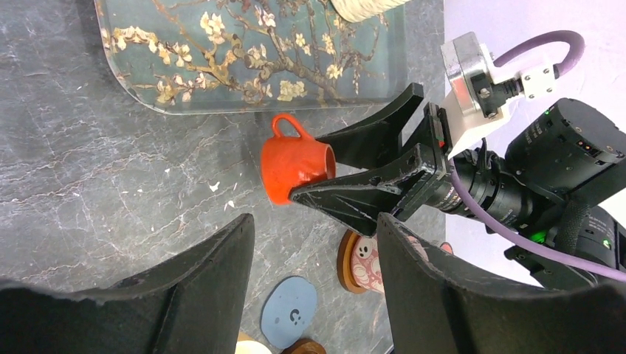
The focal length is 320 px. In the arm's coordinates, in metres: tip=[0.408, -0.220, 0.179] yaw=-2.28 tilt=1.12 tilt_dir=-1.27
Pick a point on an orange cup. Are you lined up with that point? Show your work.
Orange cup: pixel (298, 162)
Going straight down, the gripper lands at: (163, 199)
Error right in the image ≈ 0.082 m
Error up in the image ≈ 0.030 m
Image right, in the arm's axes = (cos(yaw), sin(yaw)) = (cos(-2.28), sin(-2.28)) = (-0.651, -0.759)
Image up, in the arm's axes = (-sin(yaw), cos(yaw)) = (0.759, -0.651)
Move = error right × image right + error up × image up = 0.082 × (-0.651, -0.759) + 0.030 × (0.759, -0.651) = (-0.031, -0.082) m
Goal = tip + move = (0.408, -0.220) + (-0.031, -0.082) = (0.377, -0.302) m
Length of the move = √((-0.031)² + (-0.082)²) = 0.088 m
Lined up (within 0.02 m)? 0.088 ≥ 0.02, so no
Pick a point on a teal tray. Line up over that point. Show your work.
Teal tray: pixel (207, 55)
Going straight down, the gripper lands at: (163, 199)
Error right in the image ≈ 0.036 m
Error up in the image ≈ 0.124 m
Image right, in the arm's axes = (cos(yaw), sin(yaw)) = (cos(-2.28), sin(-2.28)) = (-0.651, -0.759)
Image up, in the arm's axes = (-sin(yaw), cos(yaw)) = (0.759, -0.651)
Move = error right × image right + error up × image up = 0.036 × (-0.651, -0.759) + 0.124 × (0.759, -0.651) = (0.071, -0.108) m
Goal = tip + move = (0.408, -0.220) + (0.071, -0.108) = (0.479, -0.328) m
Length of the move = √(0.071² + (-0.108)²) = 0.129 m
Already lined up (within 0.02 m)? 0.129 ≥ 0.02, so no
